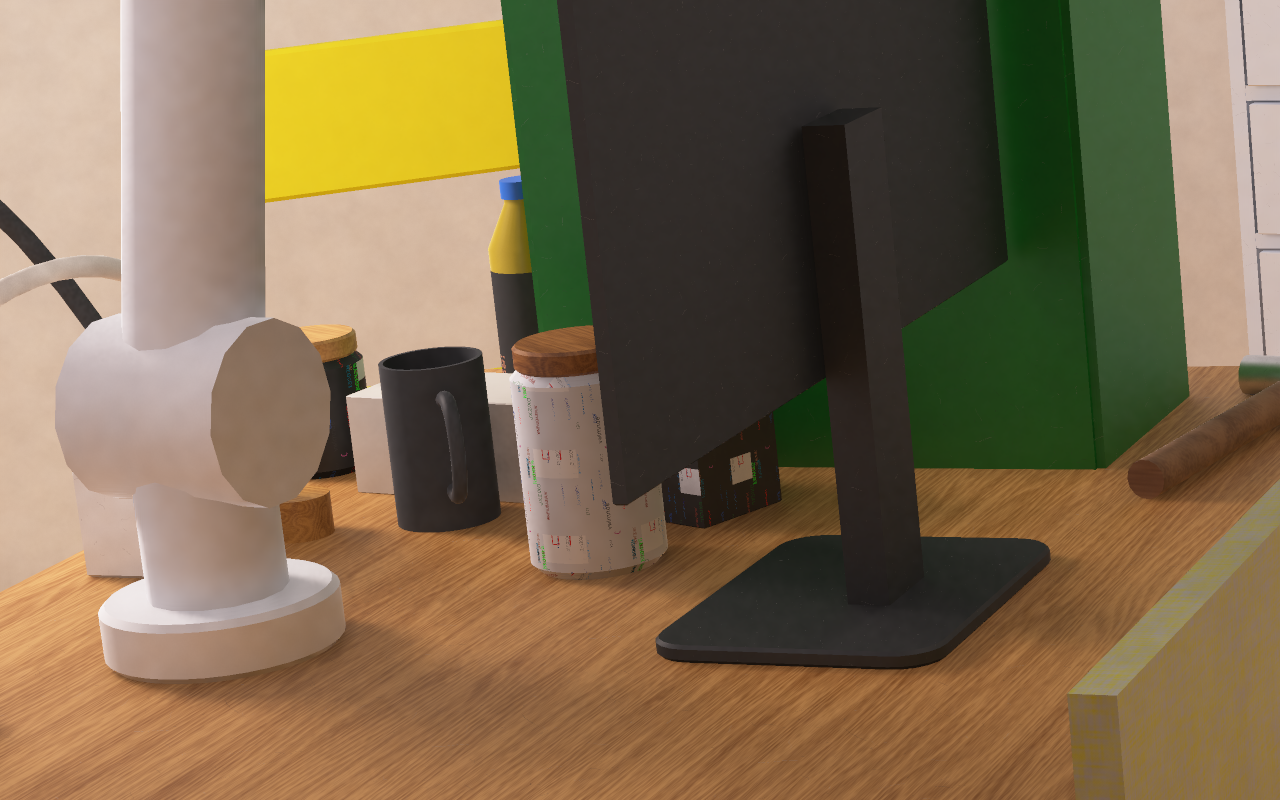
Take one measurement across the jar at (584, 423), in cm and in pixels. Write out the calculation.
Physical size ≈ 15.2 cm
Edges: (573, 327), (602, 577)
Size in the image = √((602 - 573)² + (577 - 327)²) = 252 px
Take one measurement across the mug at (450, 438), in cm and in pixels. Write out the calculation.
Physical size ≈ 6.6 cm
Edges: (388, 446), (491, 433)
Size in the image = √((491 - 388)² + (446 - 433)²) = 104 px
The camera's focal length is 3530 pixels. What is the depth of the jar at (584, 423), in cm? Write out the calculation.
Depth = focal length · physical size / size in the image = 3530 · 15.2 / 252 = 212.9 cm
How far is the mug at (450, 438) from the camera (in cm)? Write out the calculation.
Depth = focal length · physical size / size in the image = 3530 · 6.6 / 104 = 224.0 cm
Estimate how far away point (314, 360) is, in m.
2.016
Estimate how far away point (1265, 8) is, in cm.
388.4
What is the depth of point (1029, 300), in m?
2.226
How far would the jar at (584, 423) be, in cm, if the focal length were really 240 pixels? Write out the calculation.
Depth = focal length · physical size / size in the image = 240 · 15.2 / 252 = 14.5 cm
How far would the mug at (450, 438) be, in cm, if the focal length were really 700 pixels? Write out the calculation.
Depth = focal length · physical size / size in the image = 700 · 6.6 / 104 = 44.4 cm
